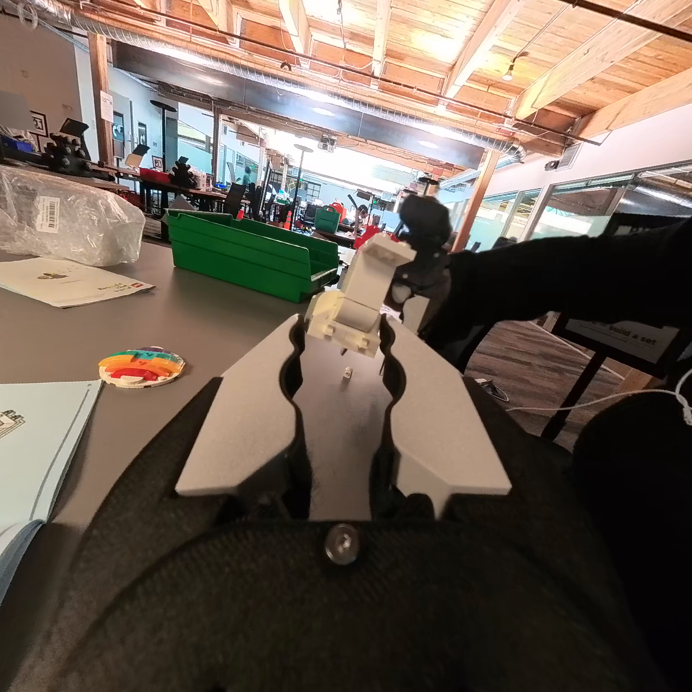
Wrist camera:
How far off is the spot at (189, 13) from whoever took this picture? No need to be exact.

About 4.6 meters from the camera.

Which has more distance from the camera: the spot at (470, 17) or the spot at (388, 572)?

The spot at (470, 17).

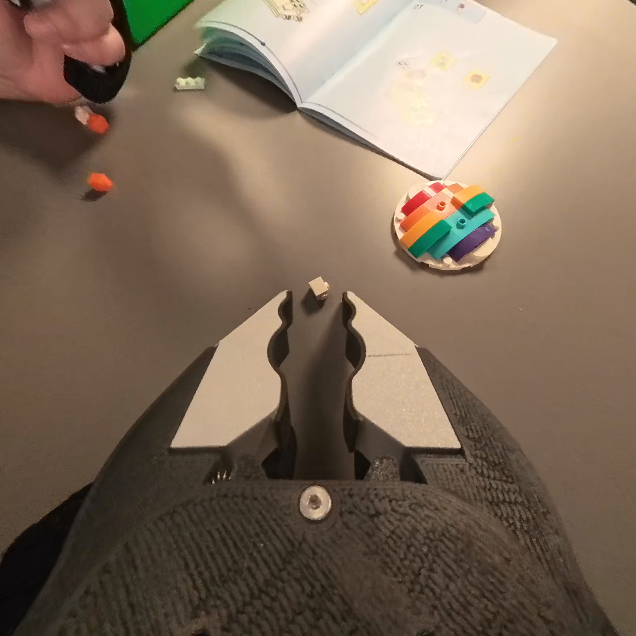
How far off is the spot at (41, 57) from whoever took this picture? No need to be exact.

About 0.2 meters from the camera.

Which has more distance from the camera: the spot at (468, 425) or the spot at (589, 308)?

The spot at (589, 308).

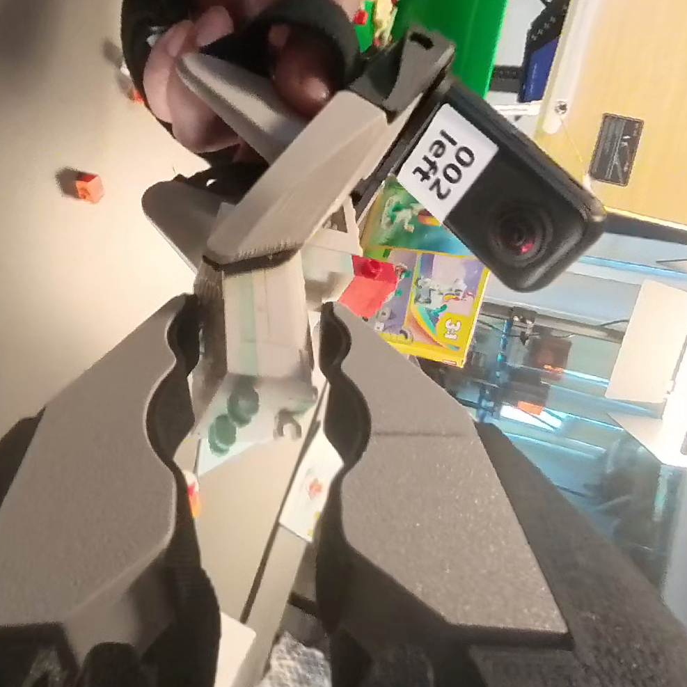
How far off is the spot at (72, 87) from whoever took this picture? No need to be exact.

About 0.2 meters from the camera.

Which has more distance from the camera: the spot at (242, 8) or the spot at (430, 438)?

The spot at (242, 8).

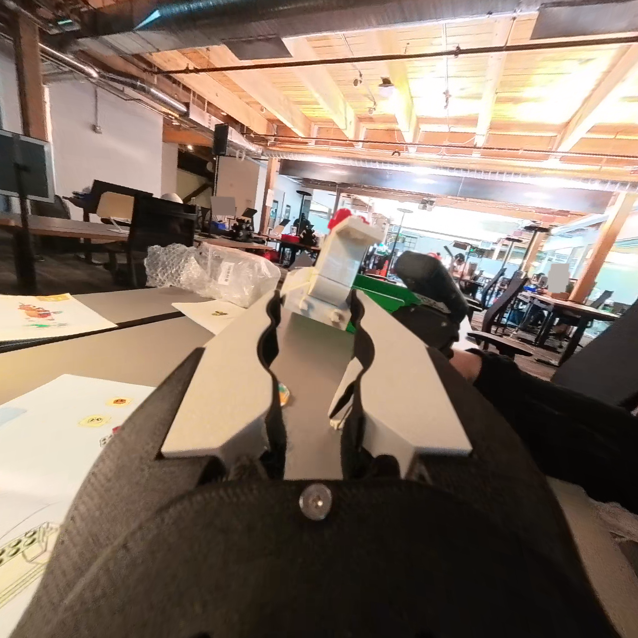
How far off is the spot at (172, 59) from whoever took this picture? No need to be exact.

About 4.2 meters from the camera.

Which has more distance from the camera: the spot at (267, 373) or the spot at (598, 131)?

The spot at (598, 131).

